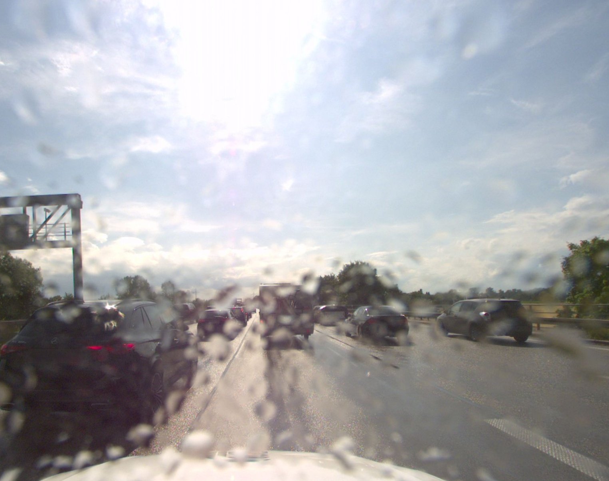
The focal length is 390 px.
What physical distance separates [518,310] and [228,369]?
1098cm

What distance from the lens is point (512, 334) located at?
14.5 meters

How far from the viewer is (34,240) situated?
20179 mm

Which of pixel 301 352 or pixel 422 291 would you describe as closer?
pixel 301 352

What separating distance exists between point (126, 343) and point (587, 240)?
2770 cm

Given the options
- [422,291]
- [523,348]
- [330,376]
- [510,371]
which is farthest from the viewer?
[422,291]

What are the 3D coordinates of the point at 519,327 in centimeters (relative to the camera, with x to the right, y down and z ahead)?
(715, 306, 1465)

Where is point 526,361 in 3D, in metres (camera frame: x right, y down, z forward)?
(5.20, 2.96, 10.15)

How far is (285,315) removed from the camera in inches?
576

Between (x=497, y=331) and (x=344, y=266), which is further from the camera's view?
(x=344, y=266)

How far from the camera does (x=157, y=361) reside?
476 centimetres

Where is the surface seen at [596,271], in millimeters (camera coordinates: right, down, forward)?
(16137, 2091, 25689)

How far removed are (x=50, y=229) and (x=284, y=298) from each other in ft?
49.4

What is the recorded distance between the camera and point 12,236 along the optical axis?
66.2 ft

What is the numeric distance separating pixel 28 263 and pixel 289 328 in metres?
47.1

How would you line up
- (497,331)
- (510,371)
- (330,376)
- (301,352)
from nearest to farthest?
(330,376)
(510,371)
(301,352)
(497,331)

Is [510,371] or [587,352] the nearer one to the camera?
[510,371]

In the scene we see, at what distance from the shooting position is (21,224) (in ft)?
67.1

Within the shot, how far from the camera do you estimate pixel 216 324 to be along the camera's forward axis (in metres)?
16.8

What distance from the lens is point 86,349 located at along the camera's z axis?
12.4ft

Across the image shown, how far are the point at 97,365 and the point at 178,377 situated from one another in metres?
2.65

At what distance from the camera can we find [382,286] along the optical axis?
227 ft

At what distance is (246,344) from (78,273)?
11.7 metres
